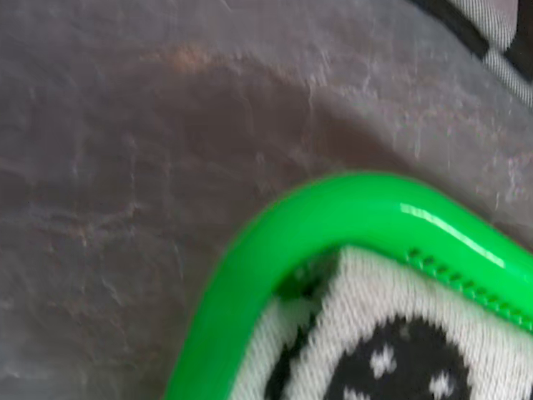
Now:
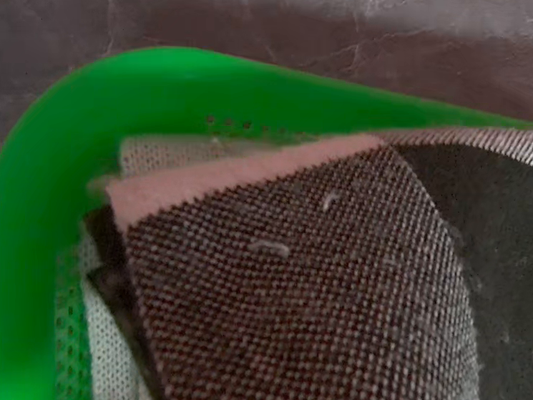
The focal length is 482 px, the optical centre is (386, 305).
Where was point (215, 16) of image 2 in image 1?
[390, 155]
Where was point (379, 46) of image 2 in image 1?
[510, 227]
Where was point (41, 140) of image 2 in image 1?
[289, 228]
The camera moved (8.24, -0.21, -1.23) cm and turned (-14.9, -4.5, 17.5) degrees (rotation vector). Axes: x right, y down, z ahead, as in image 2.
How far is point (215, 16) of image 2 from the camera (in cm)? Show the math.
Same point in image 1: (390, 155)
Lens distortion: small, but non-square pixels can throw off triangulation
Depth ≈ 26.8 cm
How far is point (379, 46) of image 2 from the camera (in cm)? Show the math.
Same point in image 1: (510, 227)
Lens distortion: small, but non-square pixels can throw off triangulation
Depth ≈ 30.9 cm
